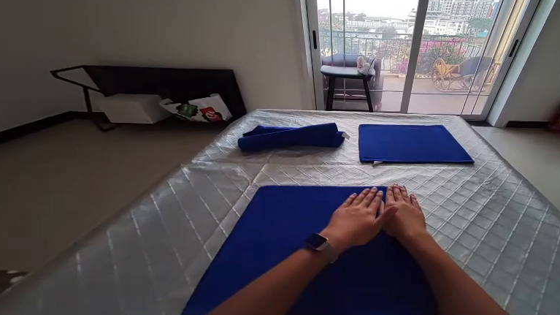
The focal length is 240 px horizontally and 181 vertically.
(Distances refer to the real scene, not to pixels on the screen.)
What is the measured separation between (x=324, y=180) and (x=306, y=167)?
0.08 metres

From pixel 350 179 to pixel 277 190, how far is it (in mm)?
173

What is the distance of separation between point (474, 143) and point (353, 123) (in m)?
0.45

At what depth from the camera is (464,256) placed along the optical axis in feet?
1.20

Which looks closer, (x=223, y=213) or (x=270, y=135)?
(x=223, y=213)

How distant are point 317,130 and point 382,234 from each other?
439 mm

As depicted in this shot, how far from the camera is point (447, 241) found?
39.6cm

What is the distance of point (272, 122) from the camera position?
98.2cm

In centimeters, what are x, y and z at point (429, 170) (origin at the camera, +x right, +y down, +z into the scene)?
(38.4, 5.8, 56.1)

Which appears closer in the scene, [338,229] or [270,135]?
[338,229]

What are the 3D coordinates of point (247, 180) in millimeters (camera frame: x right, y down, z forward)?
(-72, 72, 676)

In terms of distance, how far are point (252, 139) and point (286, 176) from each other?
224 mm

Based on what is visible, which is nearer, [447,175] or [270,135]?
[447,175]

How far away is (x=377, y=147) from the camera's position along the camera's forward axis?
69.1 centimetres

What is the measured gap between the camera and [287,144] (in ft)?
2.58

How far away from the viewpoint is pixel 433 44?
152.12 inches

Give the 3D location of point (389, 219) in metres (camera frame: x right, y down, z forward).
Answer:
(0.191, 0.152, 0.417)

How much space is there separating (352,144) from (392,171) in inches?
7.90

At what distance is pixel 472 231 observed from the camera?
1.300 ft

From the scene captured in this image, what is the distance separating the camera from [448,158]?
59.6cm

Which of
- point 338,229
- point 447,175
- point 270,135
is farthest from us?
point 270,135

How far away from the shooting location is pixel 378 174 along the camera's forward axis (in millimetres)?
587

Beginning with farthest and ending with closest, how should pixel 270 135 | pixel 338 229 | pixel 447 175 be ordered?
pixel 270 135, pixel 447 175, pixel 338 229
